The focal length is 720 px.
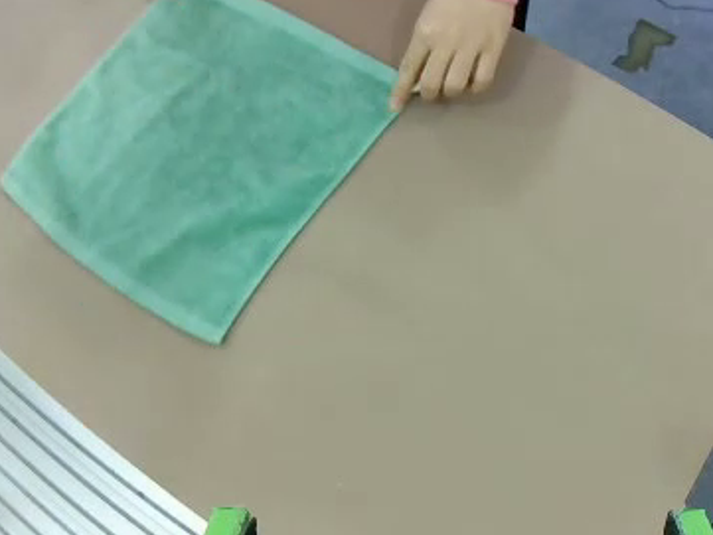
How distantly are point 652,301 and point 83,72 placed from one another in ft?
2.235

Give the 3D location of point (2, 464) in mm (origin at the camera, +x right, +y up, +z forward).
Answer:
(-442, -230, 785)

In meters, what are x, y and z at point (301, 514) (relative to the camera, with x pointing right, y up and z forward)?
(-0.053, -0.215, 0.605)

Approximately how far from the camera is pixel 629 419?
60.5 cm

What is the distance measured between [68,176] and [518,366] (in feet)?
1.691

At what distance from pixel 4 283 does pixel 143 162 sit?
7.78 inches

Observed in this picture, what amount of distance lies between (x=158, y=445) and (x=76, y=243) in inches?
9.12

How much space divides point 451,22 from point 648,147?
0.799ft

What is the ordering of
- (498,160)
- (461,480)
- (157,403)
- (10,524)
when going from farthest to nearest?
(10,524), (498,160), (157,403), (461,480)

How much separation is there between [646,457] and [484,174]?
314mm

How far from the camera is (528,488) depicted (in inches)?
23.36

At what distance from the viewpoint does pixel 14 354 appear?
0.681 m

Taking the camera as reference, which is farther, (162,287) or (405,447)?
(162,287)

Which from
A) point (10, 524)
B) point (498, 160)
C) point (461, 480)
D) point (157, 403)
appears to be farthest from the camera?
point (10, 524)

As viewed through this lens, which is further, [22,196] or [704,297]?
[22,196]

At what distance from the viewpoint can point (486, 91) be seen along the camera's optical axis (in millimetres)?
732

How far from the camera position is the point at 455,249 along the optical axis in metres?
0.675

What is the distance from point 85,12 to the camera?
0.827 meters

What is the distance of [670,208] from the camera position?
0.671m

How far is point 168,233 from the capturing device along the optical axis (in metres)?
0.708

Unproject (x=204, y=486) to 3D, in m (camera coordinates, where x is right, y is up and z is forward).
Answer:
(-0.142, -0.195, 0.620)

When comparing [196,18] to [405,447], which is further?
[196,18]

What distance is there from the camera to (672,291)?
64.1 centimetres
